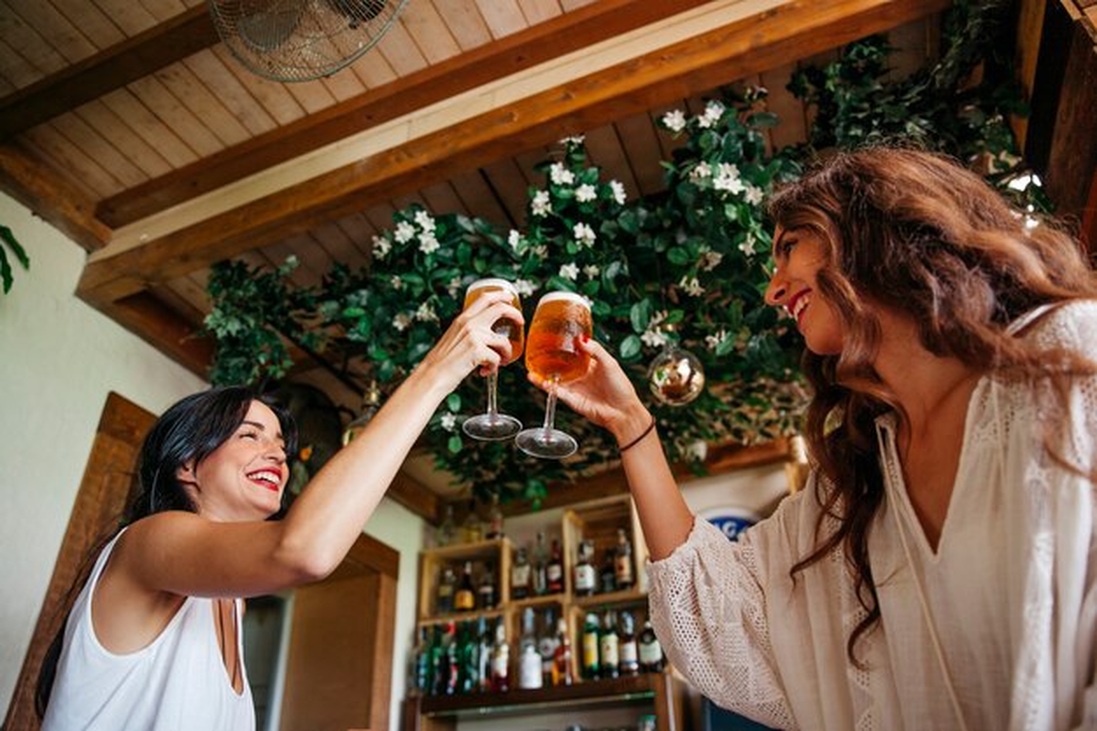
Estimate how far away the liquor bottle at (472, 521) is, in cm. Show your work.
Opposite edges: (471, 500), (471, 542)
Actual size ≈ 25.5 cm
Apparent size = 542 - 500 = 42 px
Focal length ≈ 790 px
Distance = focal length · actual size / apparent size = 790 · 25.5 / 42 = 479.6 cm
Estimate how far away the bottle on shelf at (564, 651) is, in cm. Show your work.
Opposite edges: (562, 617), (562, 684)
Actual size ≈ 32.5 cm
Apparent size = 684 - 617 = 67 px
Distance = focal length · actual size / apparent size = 790 · 32.5 / 67 = 383.2 cm
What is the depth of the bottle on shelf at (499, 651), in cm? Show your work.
Opposite edges: (502, 621), (498, 690)
Actual size ≈ 34.4 cm
Apparent size = √((502 - 498)² + (690 - 621)²) = 69 px
Distance = focal length · actual size / apparent size = 790 · 34.4 / 69 = 393.9 cm
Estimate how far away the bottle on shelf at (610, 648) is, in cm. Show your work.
Opposite edges: (608, 612), (610, 677)
Actual size ≈ 31.4 cm
Apparent size = √((610 - 608)² + (677 - 612)²) = 65 px
Distance = focal length · actual size / apparent size = 790 · 31.4 / 65 = 381.6 cm
